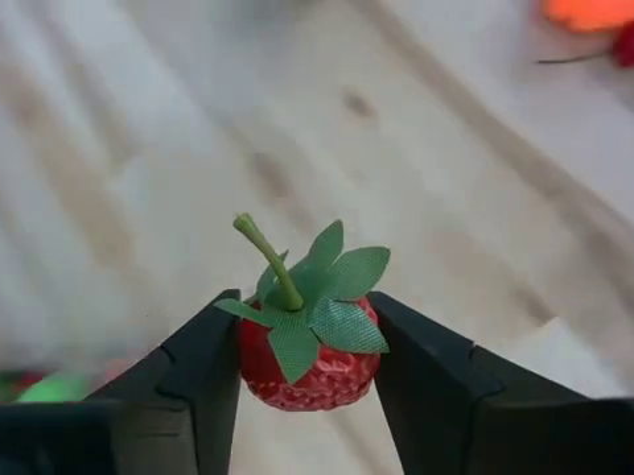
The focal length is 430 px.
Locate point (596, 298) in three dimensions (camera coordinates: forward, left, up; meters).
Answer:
(0.224, -0.136, -0.030)

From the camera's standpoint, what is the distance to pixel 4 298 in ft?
1.075

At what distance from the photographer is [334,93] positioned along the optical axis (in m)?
0.262

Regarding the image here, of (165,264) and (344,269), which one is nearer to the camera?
(344,269)

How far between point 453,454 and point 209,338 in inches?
1.72

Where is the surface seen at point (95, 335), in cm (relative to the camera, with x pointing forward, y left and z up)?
(30.2, 16.3, -7.3)

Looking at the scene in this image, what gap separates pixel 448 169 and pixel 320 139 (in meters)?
0.076

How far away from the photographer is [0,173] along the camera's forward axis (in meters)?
0.334

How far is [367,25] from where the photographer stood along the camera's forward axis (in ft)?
0.847

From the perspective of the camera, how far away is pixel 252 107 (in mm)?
276

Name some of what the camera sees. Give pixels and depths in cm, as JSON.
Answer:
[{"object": "red strawberry", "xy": [307, 355], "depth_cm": 8.5}]

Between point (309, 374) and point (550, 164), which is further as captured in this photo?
point (550, 164)

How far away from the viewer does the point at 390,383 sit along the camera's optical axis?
91mm

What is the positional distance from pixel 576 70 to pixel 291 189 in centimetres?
16.1

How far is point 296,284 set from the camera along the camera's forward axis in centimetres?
9.5

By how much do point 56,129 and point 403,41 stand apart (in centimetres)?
26.6

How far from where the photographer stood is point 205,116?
285mm

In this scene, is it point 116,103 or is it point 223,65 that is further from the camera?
point 116,103
